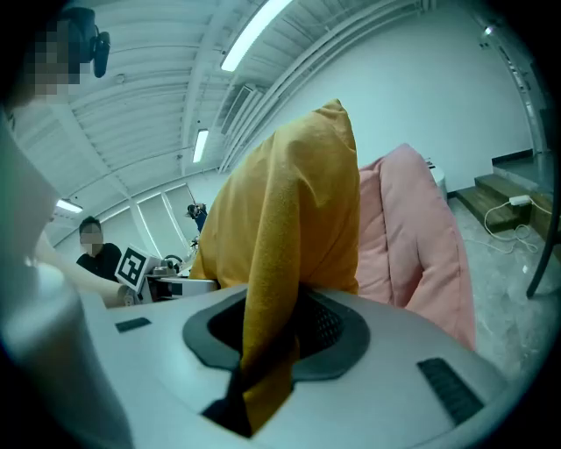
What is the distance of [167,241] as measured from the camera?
3034mm

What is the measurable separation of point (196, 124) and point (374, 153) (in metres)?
3.14

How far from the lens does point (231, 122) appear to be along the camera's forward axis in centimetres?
221.6

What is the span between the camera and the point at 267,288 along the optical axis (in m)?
0.07

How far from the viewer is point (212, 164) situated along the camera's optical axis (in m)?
3.85

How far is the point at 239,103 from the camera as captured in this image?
179.8 cm

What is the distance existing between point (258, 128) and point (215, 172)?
228.5cm

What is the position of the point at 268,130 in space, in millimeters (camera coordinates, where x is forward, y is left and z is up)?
(2622, 269, 1990)

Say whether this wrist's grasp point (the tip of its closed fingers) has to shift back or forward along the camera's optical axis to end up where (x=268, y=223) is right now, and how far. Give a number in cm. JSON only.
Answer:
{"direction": "back", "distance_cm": 3.1}

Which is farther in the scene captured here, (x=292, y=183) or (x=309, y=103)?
(x=309, y=103)

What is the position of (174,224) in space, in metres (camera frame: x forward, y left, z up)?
(3.212, 3.039, -0.158)

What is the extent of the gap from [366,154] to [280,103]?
1.82 meters

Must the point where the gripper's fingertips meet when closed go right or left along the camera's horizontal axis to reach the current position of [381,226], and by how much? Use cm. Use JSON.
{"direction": "right", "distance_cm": 29.9}

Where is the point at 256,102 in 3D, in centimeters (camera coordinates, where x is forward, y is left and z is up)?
(188.1, 43.3, 208.9)

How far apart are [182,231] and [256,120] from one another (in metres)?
3.47

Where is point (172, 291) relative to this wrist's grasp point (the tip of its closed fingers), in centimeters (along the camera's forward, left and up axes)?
(4.4, 15.5, -5.5)

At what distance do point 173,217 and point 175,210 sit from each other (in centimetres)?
21.6

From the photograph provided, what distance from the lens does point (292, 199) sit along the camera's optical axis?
0.08m

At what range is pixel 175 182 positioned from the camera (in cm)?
336.9

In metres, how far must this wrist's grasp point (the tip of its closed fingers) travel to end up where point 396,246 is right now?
0.30

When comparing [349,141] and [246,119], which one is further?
[246,119]

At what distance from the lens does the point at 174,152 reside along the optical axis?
2236 millimetres

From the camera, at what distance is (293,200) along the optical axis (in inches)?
3.00

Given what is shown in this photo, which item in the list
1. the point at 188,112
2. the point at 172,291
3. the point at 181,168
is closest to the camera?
the point at 172,291

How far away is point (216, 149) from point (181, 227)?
7.999 feet

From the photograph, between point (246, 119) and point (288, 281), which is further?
point (246, 119)

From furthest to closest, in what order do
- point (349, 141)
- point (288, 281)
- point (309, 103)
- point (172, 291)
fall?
point (309, 103)
point (172, 291)
point (349, 141)
point (288, 281)
